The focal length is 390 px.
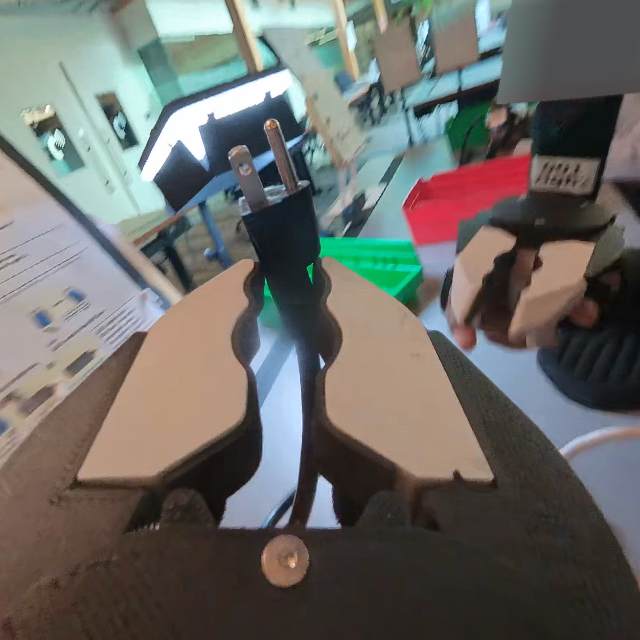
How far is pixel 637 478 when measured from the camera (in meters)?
0.392

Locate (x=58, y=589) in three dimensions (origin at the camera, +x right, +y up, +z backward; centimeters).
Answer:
(-3.2, -3.2, -4.7)

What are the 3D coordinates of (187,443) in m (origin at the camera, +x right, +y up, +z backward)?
(-0.024, -0.021, -0.068)

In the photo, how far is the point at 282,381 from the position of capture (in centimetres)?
65.9

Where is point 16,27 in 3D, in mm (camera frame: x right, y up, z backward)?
(-3514, 3381, -4016)

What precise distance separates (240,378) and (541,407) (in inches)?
19.15

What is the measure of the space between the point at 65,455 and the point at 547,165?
0.331 meters

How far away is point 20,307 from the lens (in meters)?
0.402

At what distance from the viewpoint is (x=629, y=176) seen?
915 mm

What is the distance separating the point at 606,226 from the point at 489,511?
274mm

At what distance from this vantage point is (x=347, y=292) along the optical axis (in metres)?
0.109

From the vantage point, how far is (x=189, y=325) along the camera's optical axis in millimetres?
93

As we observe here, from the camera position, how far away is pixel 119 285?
0.500 meters

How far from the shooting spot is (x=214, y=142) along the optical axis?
0.515 metres

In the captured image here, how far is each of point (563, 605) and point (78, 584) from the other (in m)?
0.060

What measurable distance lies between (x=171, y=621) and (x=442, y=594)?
1.25 inches

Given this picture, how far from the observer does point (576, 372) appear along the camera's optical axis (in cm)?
48.1
